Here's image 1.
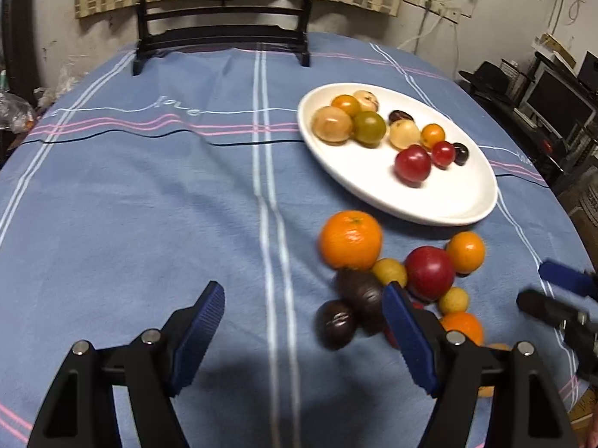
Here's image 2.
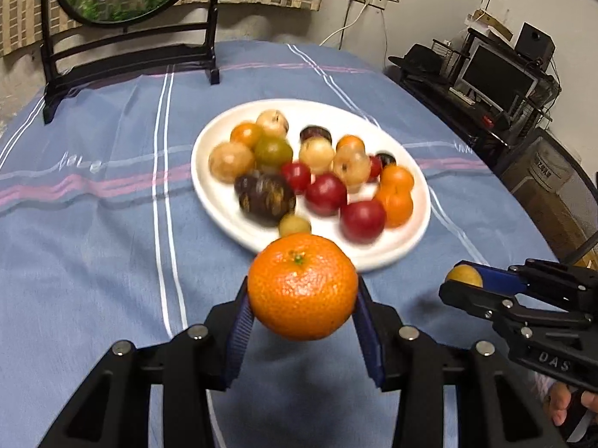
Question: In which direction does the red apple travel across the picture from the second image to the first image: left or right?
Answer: right

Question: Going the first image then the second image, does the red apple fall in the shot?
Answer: no

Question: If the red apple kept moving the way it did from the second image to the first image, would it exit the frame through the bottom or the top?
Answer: the bottom

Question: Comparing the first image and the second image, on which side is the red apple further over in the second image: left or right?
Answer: left

